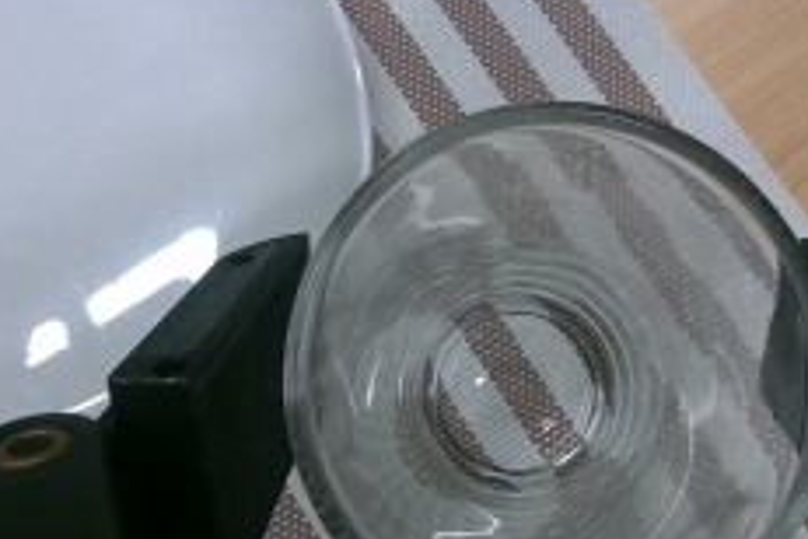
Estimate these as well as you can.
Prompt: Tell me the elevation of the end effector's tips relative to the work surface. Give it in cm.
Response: 8.5 cm

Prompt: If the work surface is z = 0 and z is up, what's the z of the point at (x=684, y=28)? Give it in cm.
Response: 0.0 cm

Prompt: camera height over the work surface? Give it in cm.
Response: 19.8 cm

